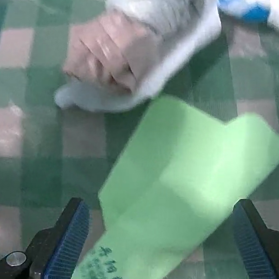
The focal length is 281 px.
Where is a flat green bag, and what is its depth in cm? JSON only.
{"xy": [187, 185], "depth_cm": 17.5}
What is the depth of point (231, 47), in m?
0.198
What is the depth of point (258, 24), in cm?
20.1
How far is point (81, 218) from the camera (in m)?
0.105
